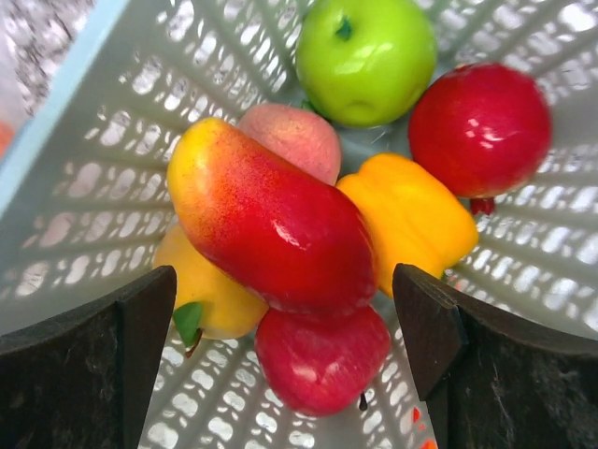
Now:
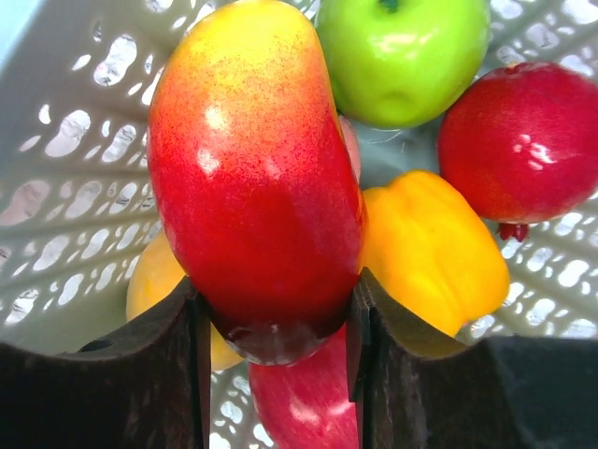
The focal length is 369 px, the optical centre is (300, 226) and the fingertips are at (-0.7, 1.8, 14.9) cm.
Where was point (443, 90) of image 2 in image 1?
[398, 93]
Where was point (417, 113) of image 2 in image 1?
[380, 114]
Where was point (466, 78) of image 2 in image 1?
[419, 81]
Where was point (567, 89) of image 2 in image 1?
[504, 80]
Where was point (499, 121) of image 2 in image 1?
[452, 111]
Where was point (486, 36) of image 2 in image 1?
[433, 46]
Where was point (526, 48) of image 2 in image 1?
[477, 51]
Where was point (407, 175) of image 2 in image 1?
[372, 159]
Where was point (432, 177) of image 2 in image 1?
[393, 157]
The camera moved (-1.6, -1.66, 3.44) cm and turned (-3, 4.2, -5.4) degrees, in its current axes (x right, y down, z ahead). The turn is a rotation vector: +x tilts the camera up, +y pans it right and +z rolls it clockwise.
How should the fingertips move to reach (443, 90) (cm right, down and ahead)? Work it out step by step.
Same point in image 1: (398, 93)
Lens distortion: small
Without the rotation = (398, 93) rotated by (3, -4.2, 5.4) degrees = (384, 82)
Shift in x = 384 - 443 = -59 px
Pixels from centre = 384 - 300 = 84 px
Depth = (focal length * move right - pixels from centre * move ahead) / shift = (369 * (-1.6) - 84 * 3.44) / (-59) = (-590.4 - 288.96) / (-59) = -879.36 / (-59) = 14.9 cm
Right of the camera = (x - centre x) * depth / focal length = (443 - 300) * 14.9 / 369 = 5.8 cm
Down from the camera = (y - centre y) * depth / focal length = (90 - 226) * 14.9 / 369 = -5.5 cm
From the fingertips = (right, down, depth) - fingertips = (5.8, -5.5, 14.9) - (-0.7, 1.8, 14.9) = (6.5, -7.3, 0.0) cm
If I closed now, would that point be between the fingertips? no
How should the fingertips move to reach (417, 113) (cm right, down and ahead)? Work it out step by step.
Same point in image 1: (380, 114)
Lens distortion: small
Without the rotation = (380, 114) rotated by (3, -4.2, 5.4) degrees = (364, 101)
Shift in x = 364 - 417 = -53 px
Pixels from centre = 364 - 300 = 64 px
Depth = (focal length * move right - pixels from centre * move ahead) / shift = (369 * (-1.6) - 64 * 3.44) / (-53) = (-590.4 - 220.16) / (-53) = -810.56 / (-53) = 15.3 cm
Right of the camera = (x - centre x) * depth / focal length = (417 - 300) * 15.3 / 369 = 4.9 cm
Down from the camera = (y - centre y) * depth / focal length = (113 - 226) * 15.3 / 369 = -4.7 cm
From the fingertips = (right, down, depth) - fingertips = (4.9, -4.7, 15.3) - (-0.7, 1.8, 14.9) = (5.6, -6.5, 0.4) cm
If I closed now, would that point be between the fingertips? no
